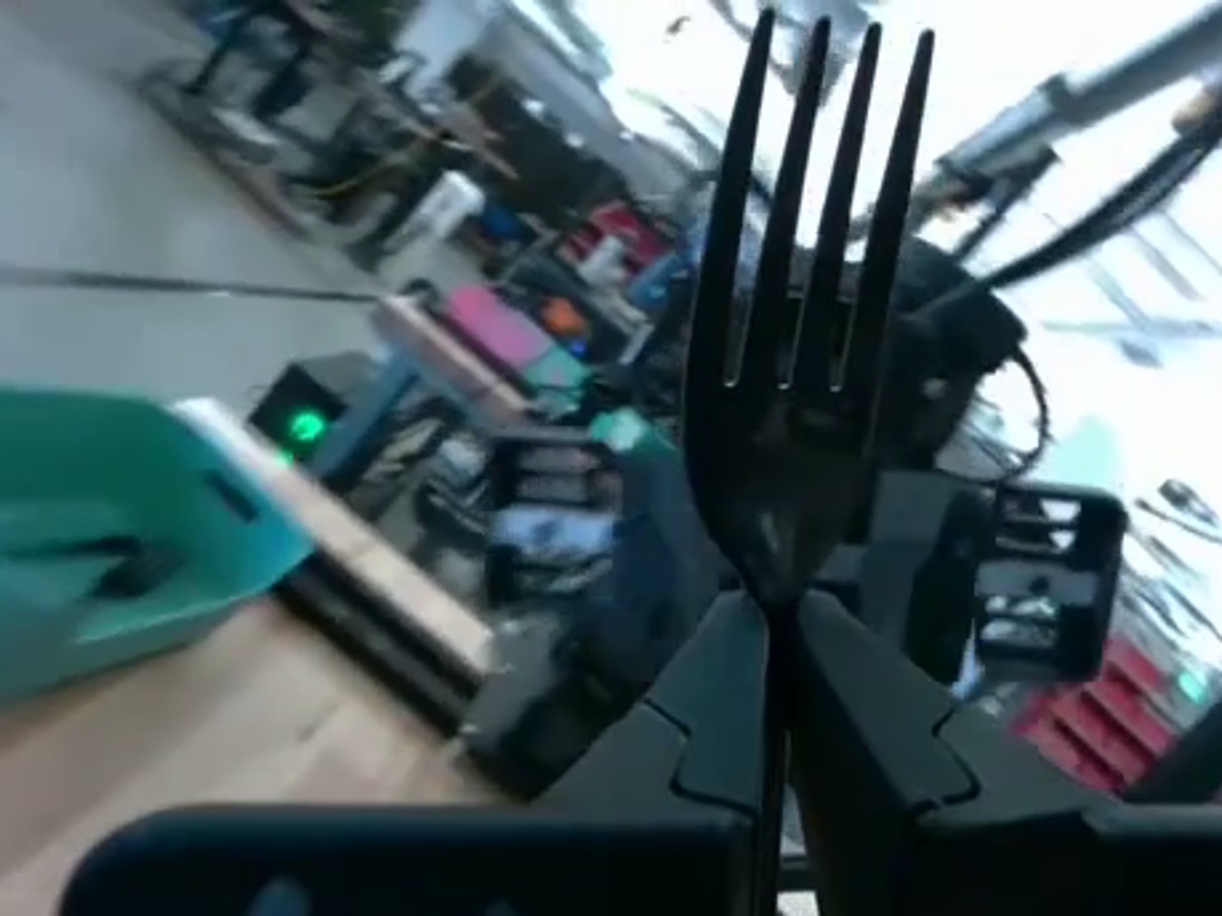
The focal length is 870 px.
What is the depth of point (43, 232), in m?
2.81
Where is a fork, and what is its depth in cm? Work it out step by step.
Position in the image: (784, 368)
Edge pixels: (692, 308), (888, 332)
Size in the image = √((888 - 692)² + (332 - 308)²) = 197 px
True size ≈ 2.4 cm
Depth = focal length × true size / size in the image = 870 × 2.4 / 197 = 10.6 cm
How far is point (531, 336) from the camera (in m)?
2.09
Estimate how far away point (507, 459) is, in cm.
26.3
